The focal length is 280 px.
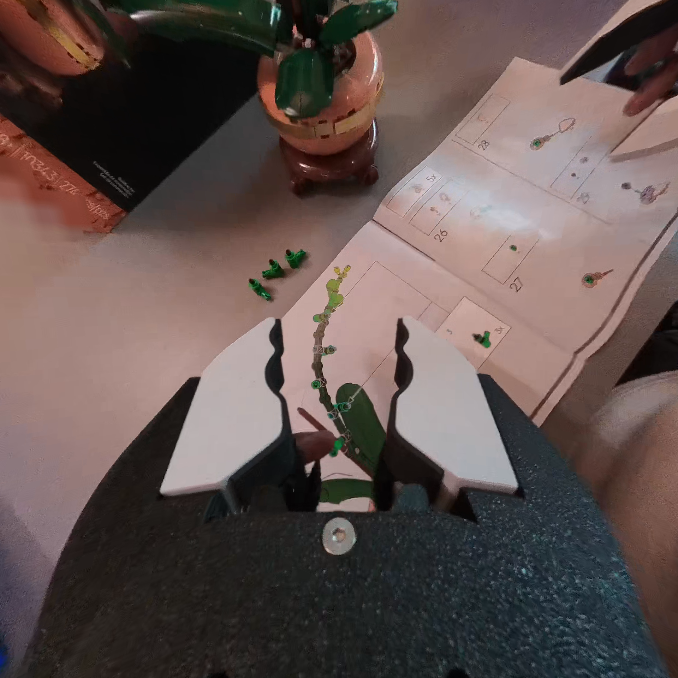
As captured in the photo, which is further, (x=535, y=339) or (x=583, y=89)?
(x=583, y=89)

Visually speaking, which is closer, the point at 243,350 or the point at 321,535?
the point at 321,535

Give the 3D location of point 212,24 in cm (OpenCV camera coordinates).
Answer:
(-6.6, -16.4, 14.8)

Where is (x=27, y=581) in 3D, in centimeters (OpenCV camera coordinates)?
(-20.4, 15.9, 18.6)

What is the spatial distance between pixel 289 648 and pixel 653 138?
234 millimetres

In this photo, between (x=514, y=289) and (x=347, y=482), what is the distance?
6.79 inches

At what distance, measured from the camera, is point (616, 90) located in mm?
227

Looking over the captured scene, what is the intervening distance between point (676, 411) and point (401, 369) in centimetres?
20.7

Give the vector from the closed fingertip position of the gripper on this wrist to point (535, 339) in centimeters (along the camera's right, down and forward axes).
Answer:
(13.1, 0.9, 4.5)

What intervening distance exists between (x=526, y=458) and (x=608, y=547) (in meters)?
0.018

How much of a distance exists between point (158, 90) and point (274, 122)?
10.8 centimetres

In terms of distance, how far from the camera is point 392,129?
245mm

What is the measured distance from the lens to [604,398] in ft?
0.579

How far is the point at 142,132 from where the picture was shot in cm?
22.1

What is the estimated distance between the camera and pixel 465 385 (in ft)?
0.283

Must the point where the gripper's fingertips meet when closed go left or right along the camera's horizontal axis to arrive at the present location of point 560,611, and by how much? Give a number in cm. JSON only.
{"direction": "right", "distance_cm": 3.2}

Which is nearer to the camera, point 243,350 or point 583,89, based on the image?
point 243,350

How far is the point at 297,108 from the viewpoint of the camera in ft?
0.483

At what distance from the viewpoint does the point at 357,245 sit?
0.220m

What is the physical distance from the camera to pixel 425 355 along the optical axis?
0.326ft

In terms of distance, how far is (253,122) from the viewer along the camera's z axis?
10.35 inches

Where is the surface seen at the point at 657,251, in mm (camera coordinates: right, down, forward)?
(219, -60, 195)

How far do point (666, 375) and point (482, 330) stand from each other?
140mm

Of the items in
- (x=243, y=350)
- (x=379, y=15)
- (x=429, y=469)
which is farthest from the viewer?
(x=379, y=15)

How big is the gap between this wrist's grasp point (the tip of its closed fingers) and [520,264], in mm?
149

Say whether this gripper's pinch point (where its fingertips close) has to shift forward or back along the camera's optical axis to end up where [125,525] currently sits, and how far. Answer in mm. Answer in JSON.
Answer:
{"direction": "back", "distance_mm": 89}

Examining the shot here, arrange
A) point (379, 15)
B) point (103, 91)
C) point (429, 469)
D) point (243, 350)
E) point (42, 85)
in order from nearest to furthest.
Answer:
point (429, 469) < point (243, 350) < point (379, 15) < point (42, 85) < point (103, 91)
